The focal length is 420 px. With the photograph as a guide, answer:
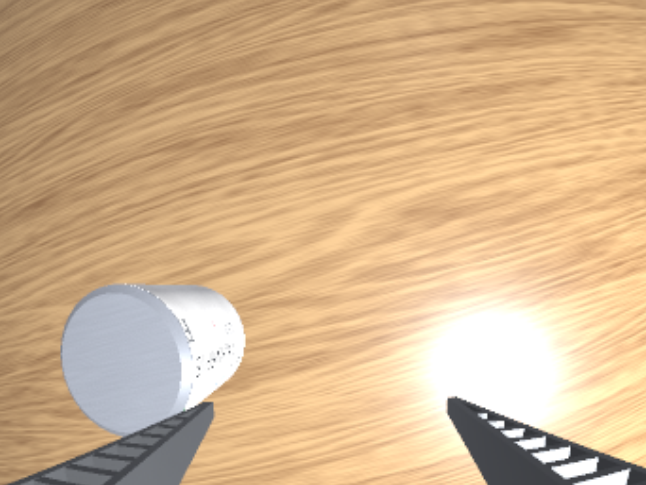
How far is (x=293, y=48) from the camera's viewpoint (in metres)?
0.299

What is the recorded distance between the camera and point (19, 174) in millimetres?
301

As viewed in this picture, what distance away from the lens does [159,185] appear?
0.292m

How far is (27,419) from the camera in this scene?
10.93 inches

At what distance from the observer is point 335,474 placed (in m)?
0.264

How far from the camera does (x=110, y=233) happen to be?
29.0 cm

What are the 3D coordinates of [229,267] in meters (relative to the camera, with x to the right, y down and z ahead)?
(-0.064, 0.016, 0.283)

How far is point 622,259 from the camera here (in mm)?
271

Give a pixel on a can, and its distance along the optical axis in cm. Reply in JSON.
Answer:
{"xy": [148, 351], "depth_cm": 17.0}

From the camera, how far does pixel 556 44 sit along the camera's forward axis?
29.1 centimetres

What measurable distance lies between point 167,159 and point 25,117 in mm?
165

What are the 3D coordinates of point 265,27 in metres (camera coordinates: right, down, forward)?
(-0.045, -0.171, 0.302)
